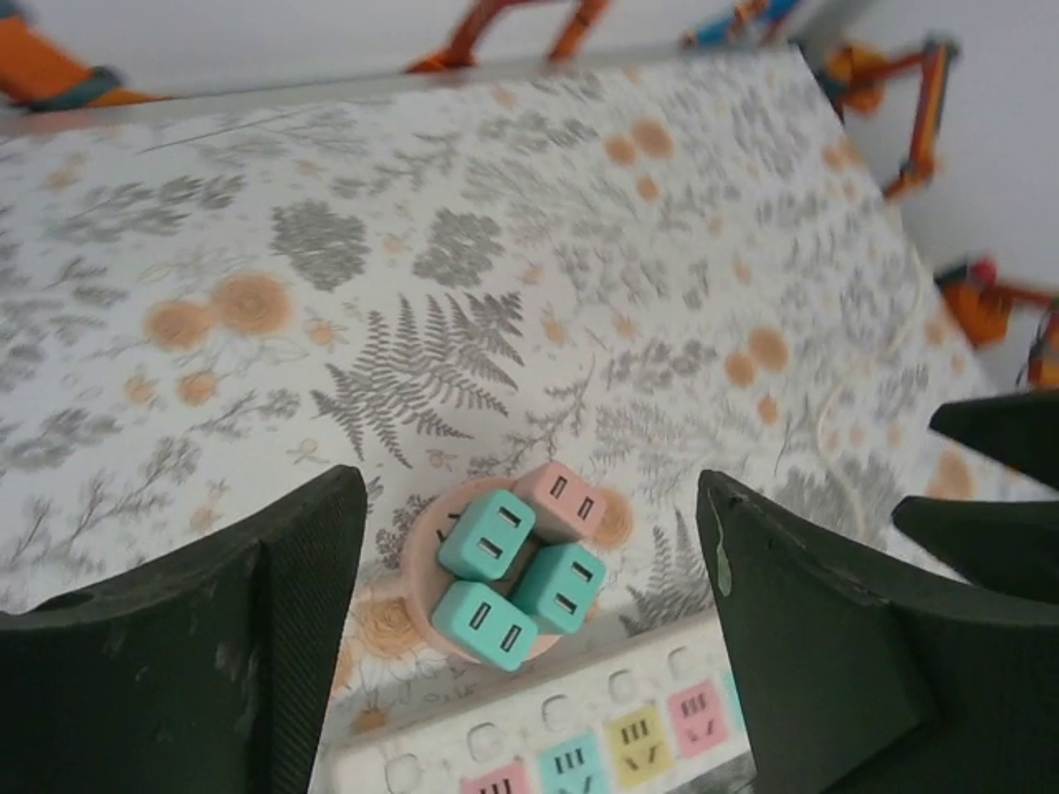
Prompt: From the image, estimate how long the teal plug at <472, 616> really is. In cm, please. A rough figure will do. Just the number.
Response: 5

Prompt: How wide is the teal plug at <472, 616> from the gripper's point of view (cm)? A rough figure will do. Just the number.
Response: 3

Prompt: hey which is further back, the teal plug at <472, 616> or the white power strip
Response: white power strip

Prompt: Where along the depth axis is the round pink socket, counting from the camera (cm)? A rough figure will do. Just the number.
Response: 33

